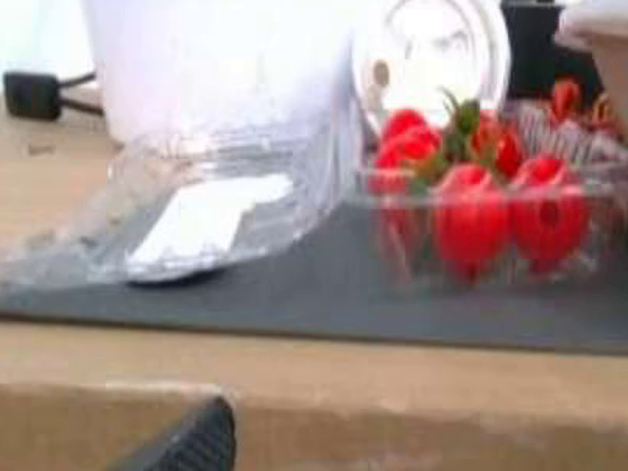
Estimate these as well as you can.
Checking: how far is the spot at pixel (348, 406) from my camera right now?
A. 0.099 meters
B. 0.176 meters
B. 0.176 meters
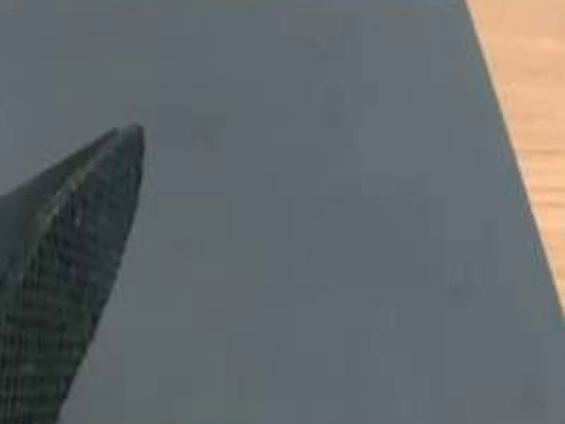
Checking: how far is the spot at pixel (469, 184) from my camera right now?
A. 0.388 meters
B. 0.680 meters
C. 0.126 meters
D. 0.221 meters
A. 0.388 meters
